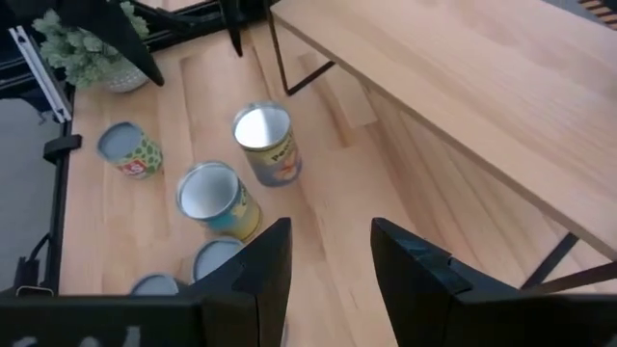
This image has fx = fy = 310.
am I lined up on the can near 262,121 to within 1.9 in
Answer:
No
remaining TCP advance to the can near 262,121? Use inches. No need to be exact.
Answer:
10
